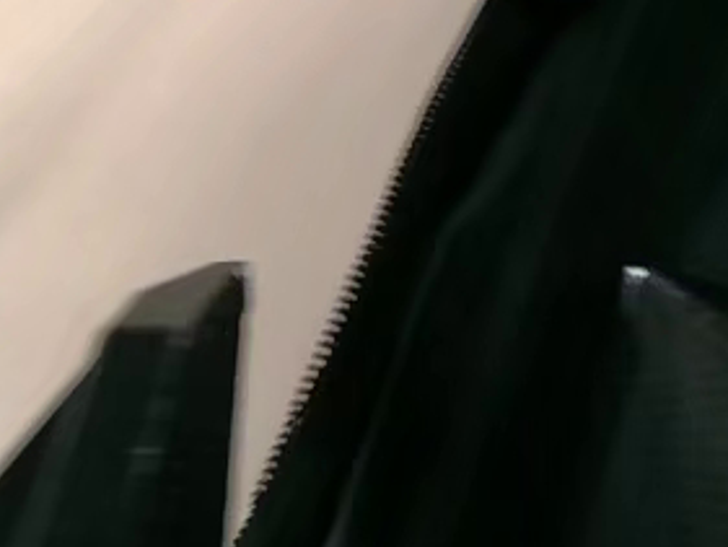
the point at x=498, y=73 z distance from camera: 6.8 inches
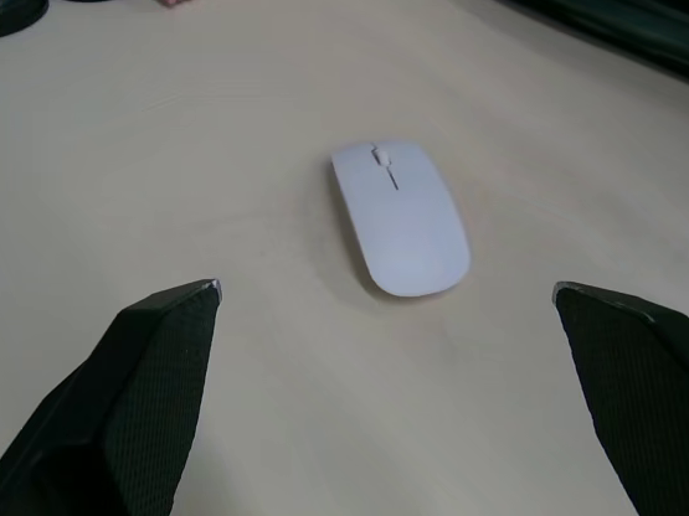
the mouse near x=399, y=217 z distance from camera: 10.2 inches
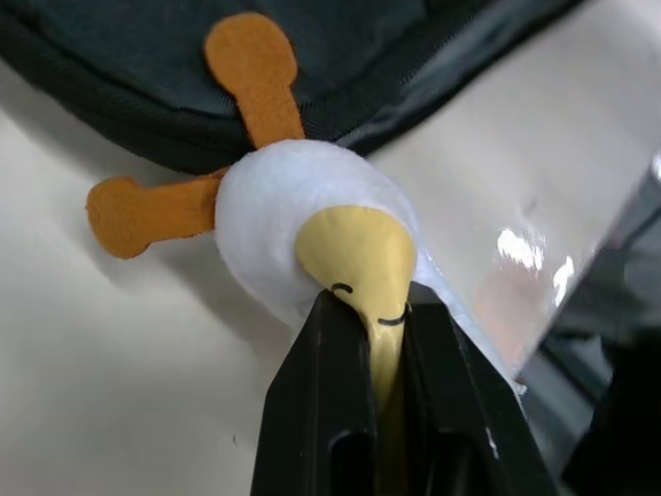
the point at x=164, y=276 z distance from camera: 5.8 inches
